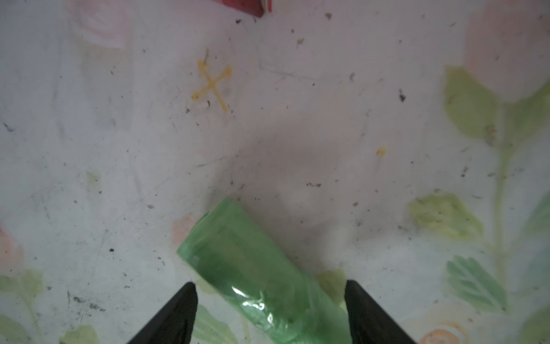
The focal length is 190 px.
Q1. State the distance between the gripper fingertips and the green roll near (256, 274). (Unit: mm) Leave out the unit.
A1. 13

